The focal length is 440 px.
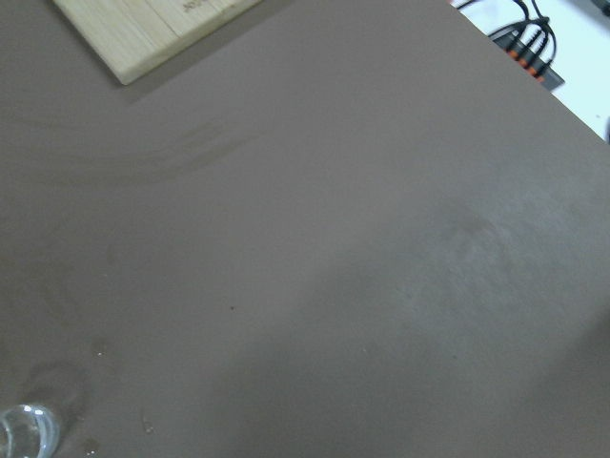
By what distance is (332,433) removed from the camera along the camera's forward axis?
0.317 metres

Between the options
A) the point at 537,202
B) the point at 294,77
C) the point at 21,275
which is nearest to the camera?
the point at 21,275

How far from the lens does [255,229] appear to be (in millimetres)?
362

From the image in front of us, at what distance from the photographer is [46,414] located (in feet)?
1.033

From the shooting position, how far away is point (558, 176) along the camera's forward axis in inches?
15.07

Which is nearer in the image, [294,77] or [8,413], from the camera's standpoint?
[8,413]

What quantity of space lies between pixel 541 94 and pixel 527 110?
2.3cm

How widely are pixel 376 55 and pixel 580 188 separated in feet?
0.713

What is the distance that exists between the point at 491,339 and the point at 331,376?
127 millimetres

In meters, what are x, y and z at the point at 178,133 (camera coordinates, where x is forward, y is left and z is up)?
(0.387, 0.112, 0.083)

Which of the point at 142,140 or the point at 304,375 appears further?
the point at 142,140

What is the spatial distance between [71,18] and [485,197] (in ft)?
1.337

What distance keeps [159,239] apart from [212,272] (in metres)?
0.052

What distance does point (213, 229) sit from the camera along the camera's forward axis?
0.361 m

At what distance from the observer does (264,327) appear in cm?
33.8

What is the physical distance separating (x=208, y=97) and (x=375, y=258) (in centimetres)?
20.7

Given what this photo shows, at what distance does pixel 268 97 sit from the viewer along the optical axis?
0.400 metres

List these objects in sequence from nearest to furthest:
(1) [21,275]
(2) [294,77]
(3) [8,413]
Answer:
(3) [8,413] → (1) [21,275] → (2) [294,77]

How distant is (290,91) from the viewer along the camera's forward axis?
1.321 feet

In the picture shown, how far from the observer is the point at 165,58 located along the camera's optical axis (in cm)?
40.4

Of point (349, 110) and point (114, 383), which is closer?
point (114, 383)

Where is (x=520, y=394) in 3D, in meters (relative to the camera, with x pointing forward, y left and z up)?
(0.328, -0.160, -0.124)

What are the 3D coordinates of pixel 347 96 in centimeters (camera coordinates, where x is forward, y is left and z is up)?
(40.2, -3.8, 11.9)
